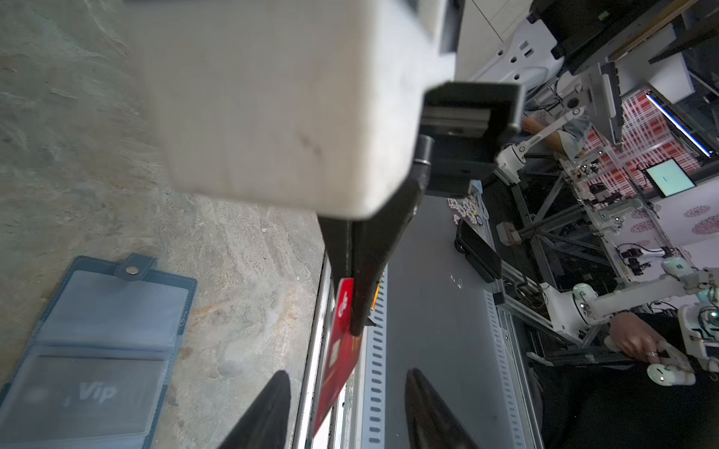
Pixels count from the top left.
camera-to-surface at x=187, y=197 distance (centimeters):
33
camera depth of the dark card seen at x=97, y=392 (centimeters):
21
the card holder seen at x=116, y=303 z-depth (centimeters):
24
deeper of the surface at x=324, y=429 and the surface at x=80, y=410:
surface at x=324, y=429
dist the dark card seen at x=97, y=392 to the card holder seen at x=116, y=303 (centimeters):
7
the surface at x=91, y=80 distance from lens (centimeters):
32
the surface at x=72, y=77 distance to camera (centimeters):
31
